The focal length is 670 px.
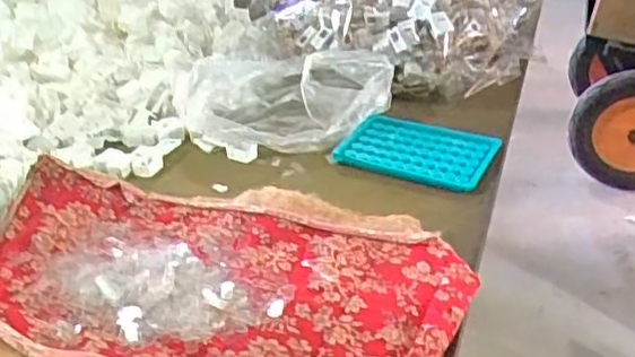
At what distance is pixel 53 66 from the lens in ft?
2.239

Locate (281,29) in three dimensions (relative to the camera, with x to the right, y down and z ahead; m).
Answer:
(-0.041, -0.172, 0.778)

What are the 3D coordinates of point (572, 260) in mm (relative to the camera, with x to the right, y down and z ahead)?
(586, 188, 1544)

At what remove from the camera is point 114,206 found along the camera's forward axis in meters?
0.526

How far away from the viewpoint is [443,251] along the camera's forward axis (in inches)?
18.23

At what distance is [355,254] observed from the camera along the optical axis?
0.471 m

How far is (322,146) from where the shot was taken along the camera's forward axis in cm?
61.7

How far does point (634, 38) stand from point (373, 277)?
5.105 feet

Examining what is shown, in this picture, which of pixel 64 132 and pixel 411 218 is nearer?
pixel 411 218

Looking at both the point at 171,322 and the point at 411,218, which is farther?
the point at 411,218

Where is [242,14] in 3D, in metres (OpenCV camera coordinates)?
(-0.094, -0.206, 0.843)

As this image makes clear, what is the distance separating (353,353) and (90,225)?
23.6cm

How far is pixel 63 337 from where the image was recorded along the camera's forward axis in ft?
1.329

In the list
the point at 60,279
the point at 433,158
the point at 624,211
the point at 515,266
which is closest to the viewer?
the point at 60,279

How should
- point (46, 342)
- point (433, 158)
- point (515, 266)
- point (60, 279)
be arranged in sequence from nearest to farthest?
point (46, 342), point (60, 279), point (433, 158), point (515, 266)

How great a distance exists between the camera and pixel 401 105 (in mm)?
699

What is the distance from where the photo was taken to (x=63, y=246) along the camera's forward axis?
1.606 ft

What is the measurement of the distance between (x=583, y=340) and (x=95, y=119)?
108.5 centimetres

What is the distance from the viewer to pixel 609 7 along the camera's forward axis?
63.26 inches

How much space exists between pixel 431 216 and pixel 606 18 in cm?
134.2

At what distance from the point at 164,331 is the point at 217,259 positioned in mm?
76

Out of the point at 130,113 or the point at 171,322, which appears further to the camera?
the point at 130,113

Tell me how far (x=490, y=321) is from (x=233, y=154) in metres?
0.900
